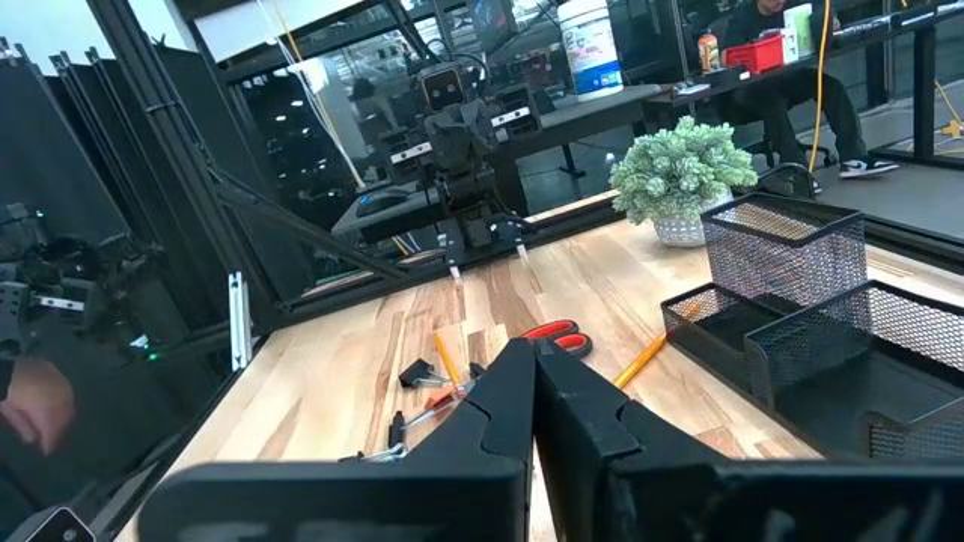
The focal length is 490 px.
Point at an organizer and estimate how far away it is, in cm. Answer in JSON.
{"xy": [785, 243], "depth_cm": 31.3}
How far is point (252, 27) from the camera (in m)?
2.504
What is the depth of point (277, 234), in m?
0.812
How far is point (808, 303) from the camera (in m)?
0.326
